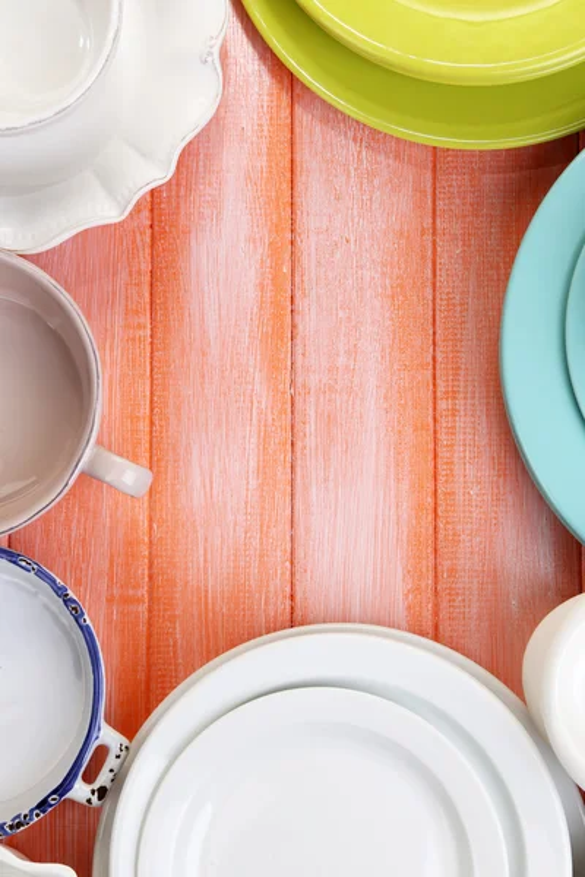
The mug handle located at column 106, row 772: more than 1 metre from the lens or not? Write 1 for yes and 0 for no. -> 0
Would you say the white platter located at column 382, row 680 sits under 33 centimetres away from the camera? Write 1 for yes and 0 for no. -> 0
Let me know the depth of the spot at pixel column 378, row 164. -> 82.7 centimetres
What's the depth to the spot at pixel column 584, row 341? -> 75.0 centimetres
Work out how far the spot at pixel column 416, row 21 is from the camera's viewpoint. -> 71.3 centimetres
